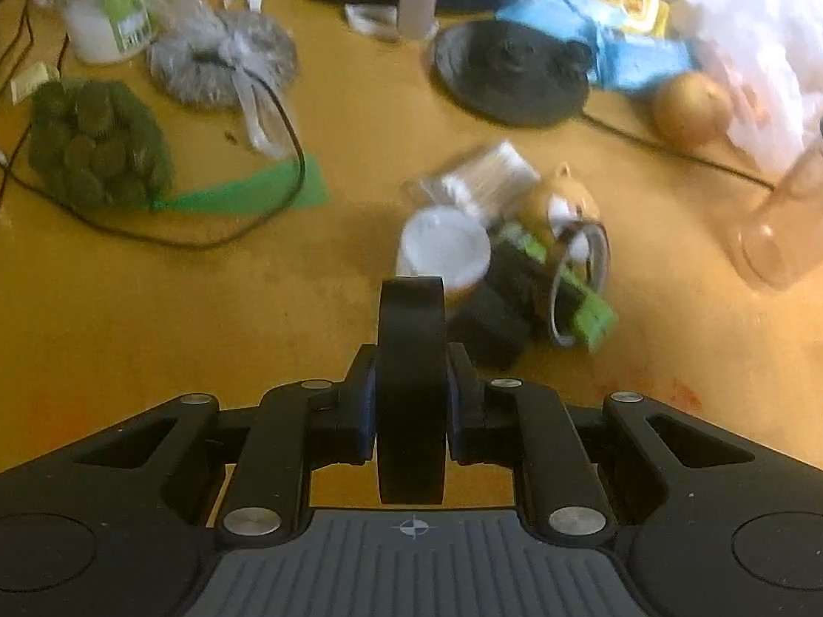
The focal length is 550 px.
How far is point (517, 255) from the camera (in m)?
0.351
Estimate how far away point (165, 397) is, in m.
0.309
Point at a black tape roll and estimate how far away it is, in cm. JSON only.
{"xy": [411, 372], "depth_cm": 11.5}
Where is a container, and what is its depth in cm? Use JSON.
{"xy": [103, 11], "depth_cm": 40.9}
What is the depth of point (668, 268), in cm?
41.5
